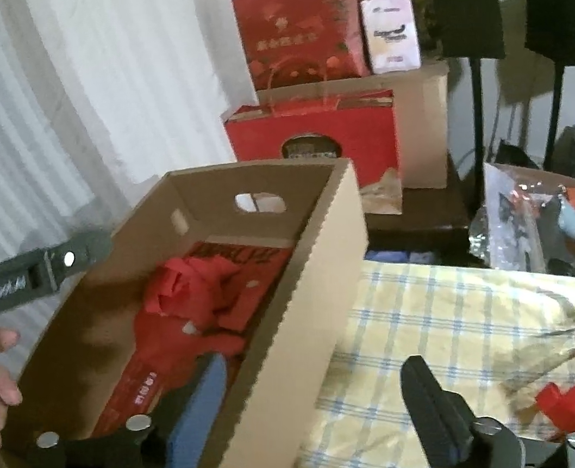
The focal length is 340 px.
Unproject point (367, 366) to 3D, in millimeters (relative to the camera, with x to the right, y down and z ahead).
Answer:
(68, 113, 266)

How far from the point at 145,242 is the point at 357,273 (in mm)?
242

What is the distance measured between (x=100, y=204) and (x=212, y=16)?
40.7cm

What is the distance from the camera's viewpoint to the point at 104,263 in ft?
1.044

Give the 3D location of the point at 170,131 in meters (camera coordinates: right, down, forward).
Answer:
(-0.167, -0.148, 0.443)

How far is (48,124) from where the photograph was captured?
0.322 metres

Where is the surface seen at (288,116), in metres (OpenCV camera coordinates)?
(-0.001, -0.212, 0.576)

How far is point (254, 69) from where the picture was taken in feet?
1.992

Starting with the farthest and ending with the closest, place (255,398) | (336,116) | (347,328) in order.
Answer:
(336,116), (347,328), (255,398)

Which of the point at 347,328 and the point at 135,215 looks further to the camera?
the point at 135,215

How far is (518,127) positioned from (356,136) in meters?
0.652

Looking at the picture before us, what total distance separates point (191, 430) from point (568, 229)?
66.5cm

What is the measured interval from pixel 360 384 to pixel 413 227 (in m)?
0.438

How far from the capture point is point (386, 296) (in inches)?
12.31

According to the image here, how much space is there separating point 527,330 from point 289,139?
0.501 metres

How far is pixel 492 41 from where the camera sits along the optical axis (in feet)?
1.600

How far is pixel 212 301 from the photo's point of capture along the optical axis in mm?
326

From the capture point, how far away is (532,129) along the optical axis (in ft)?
2.584

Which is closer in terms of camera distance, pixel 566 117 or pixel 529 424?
pixel 529 424

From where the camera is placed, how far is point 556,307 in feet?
0.788

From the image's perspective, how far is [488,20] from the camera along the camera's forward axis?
457mm

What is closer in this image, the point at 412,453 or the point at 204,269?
the point at 412,453

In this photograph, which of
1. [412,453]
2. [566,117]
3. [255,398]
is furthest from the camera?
[566,117]
